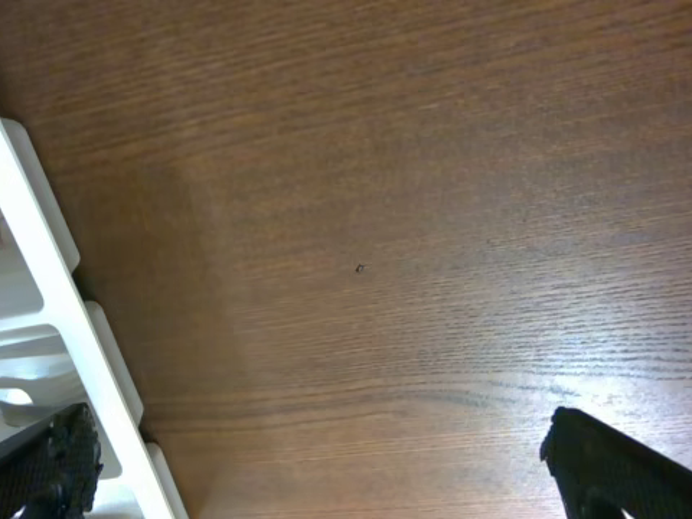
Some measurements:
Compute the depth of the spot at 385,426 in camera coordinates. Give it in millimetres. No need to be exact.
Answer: About 287 mm
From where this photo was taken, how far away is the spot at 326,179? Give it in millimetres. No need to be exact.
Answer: About 238 mm
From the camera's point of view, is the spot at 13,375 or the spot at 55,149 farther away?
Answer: The spot at 13,375
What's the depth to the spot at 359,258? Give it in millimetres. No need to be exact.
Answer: About 251 mm
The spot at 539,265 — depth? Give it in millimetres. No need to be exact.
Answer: About 247 mm
